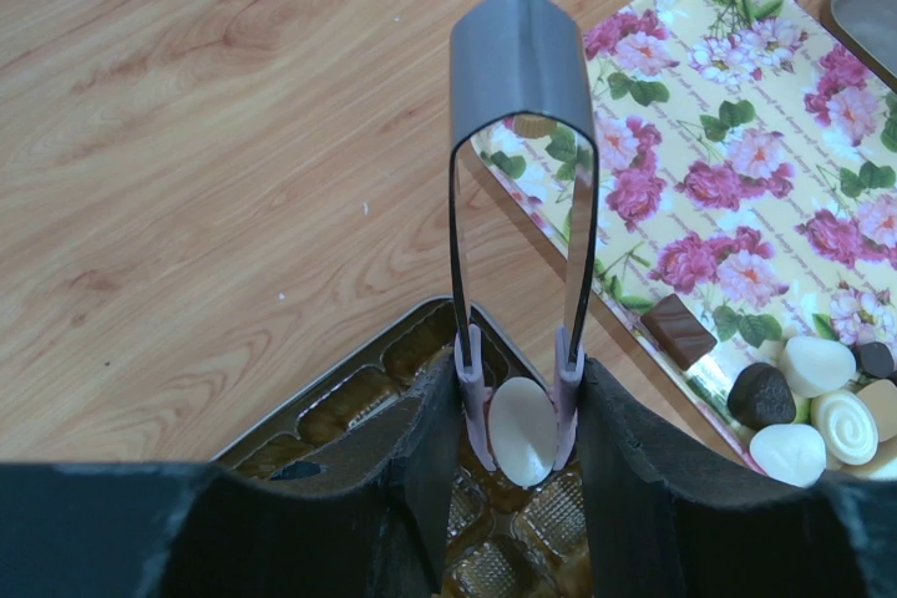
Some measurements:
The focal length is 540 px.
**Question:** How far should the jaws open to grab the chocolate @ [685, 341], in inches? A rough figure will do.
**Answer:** 1 in

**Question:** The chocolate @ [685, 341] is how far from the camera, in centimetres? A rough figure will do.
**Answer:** 27 cm

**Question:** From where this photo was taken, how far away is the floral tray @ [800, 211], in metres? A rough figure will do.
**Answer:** 0.30 m

